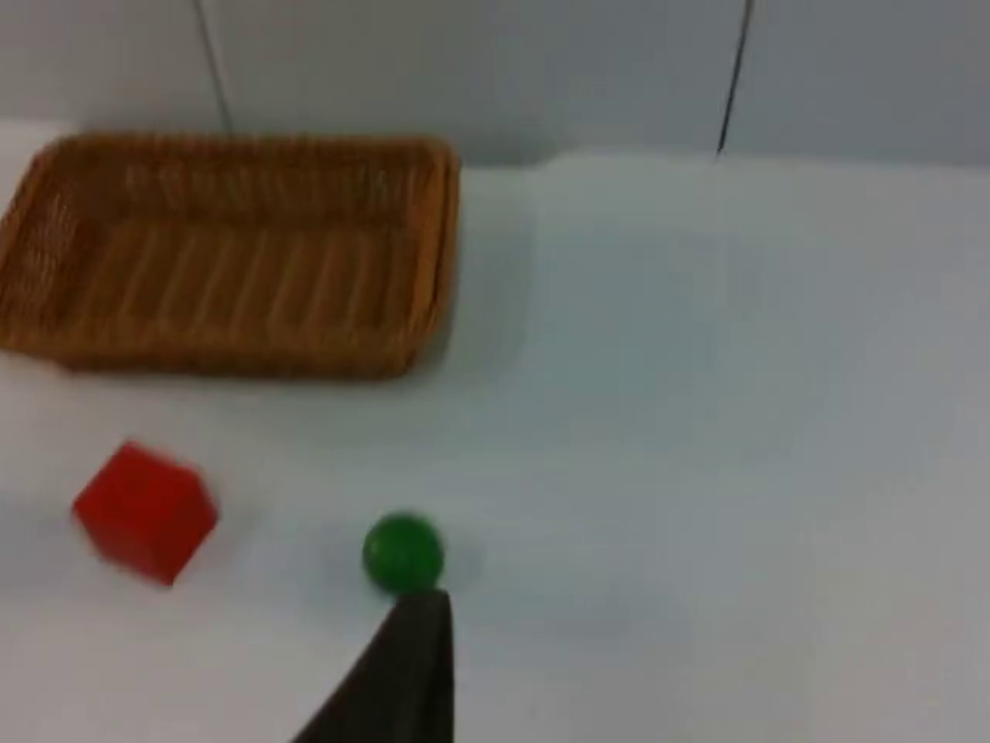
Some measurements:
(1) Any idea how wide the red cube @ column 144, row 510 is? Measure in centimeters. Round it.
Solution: Around 7cm across.
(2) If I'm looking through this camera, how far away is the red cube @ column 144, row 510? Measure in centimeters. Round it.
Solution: It's 49cm away.
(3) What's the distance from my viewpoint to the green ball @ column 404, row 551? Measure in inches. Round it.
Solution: I'd estimate 19in.
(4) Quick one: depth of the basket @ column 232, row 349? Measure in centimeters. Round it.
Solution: It's roughly 55cm from the lens.
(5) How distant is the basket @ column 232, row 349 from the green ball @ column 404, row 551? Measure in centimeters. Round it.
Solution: Straight line: 16cm.
